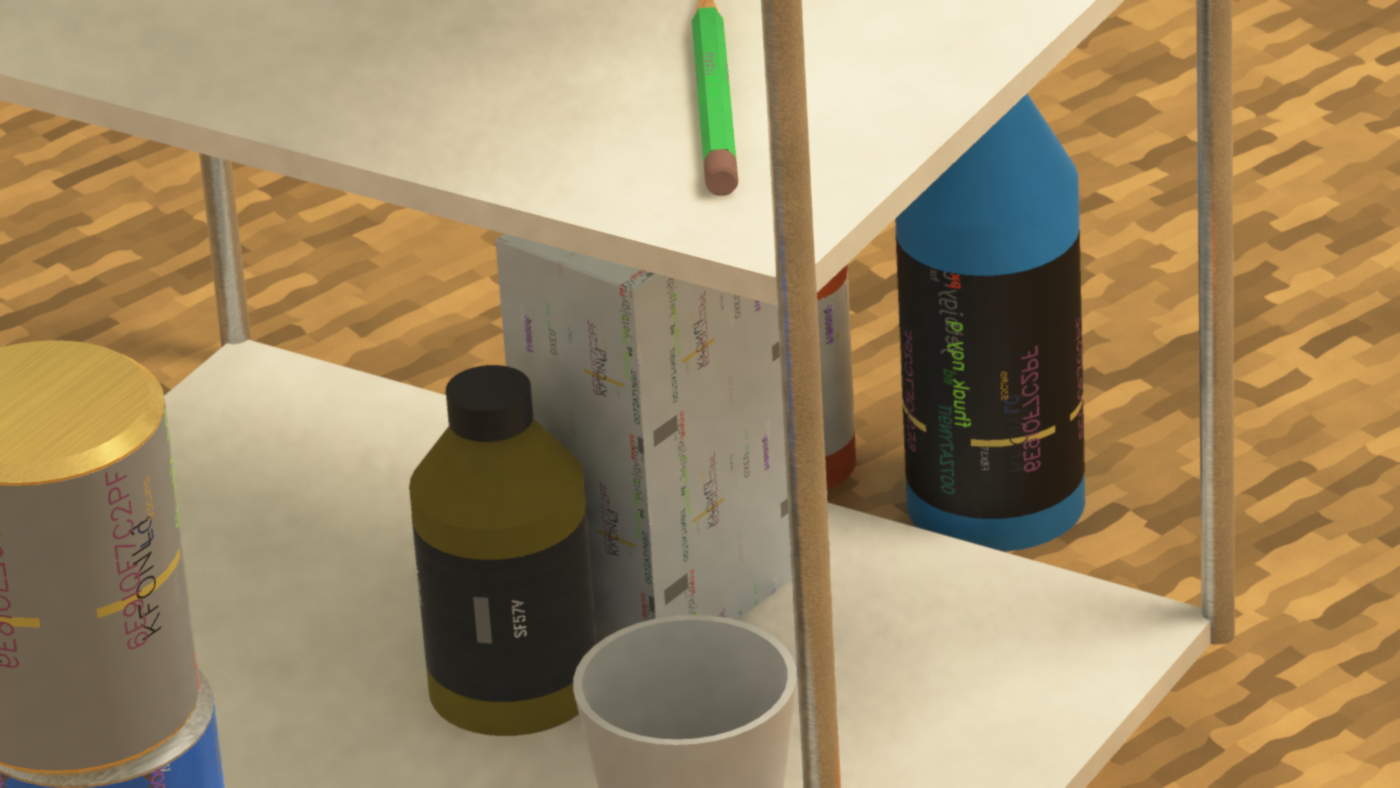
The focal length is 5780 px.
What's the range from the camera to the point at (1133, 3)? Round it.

252 cm

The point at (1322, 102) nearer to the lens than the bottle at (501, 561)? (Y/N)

N

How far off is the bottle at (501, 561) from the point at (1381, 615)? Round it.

33 cm

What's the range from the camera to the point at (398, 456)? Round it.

222 cm

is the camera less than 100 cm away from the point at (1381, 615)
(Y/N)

N

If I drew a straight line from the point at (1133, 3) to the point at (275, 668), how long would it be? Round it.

60 cm

